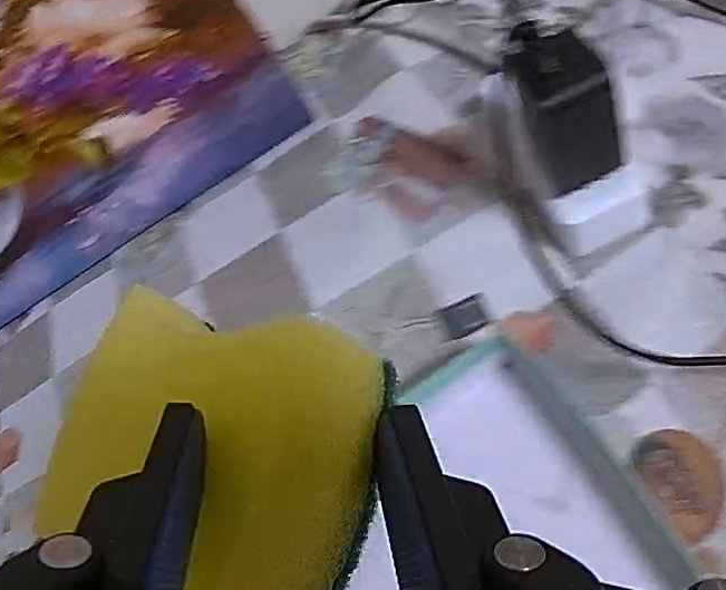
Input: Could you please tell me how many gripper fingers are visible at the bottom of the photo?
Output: Two gripper fingers
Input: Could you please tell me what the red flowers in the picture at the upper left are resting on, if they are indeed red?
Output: They aren't red; the most vivid flowers are purple.
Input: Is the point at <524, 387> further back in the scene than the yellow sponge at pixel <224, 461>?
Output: yes
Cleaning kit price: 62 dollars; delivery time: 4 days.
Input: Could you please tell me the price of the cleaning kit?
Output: 62 dollars
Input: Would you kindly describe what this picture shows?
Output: A gripper with black fingers holds a yellow sponge with a green edge above a checkered, patterned surface, with a colorful floral picture, a white panel with a pale green border, and a black and white object near a dark cable around it.
